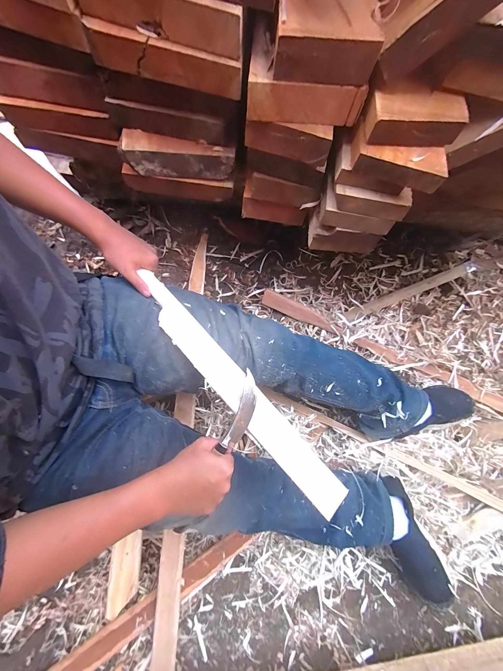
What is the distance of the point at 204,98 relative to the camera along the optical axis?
1.348ft

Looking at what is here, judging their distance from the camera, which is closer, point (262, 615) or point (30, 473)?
point (30, 473)

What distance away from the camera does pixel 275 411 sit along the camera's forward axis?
0.41m

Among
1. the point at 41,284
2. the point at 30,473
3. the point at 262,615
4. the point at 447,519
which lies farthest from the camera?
the point at 447,519

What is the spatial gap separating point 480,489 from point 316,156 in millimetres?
862

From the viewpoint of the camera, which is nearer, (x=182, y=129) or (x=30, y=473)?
(x=30, y=473)

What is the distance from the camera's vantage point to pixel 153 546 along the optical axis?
613 mm

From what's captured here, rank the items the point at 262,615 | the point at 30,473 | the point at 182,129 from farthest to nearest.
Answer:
the point at 262,615 > the point at 182,129 > the point at 30,473

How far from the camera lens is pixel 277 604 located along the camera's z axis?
0.55 meters

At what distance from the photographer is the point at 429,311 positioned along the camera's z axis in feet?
2.43

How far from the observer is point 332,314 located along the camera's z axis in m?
0.71

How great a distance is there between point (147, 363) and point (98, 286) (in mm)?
156

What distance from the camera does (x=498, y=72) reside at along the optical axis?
0.32 metres

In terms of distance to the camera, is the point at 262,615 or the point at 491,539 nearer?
the point at 262,615

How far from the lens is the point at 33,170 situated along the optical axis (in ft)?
1.20

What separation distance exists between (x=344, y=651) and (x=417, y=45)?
0.98m

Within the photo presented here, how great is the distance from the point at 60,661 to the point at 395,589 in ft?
2.21

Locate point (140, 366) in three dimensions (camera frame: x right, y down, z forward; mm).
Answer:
(-178, 50, 421)

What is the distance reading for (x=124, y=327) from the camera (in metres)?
0.41

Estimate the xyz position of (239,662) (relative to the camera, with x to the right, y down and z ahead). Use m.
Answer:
(-0.022, 0.623, 0.498)

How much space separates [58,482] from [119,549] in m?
0.31

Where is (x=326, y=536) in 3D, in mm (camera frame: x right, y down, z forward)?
(155, 415, 540)

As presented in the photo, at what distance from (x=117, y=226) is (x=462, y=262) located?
0.88 m
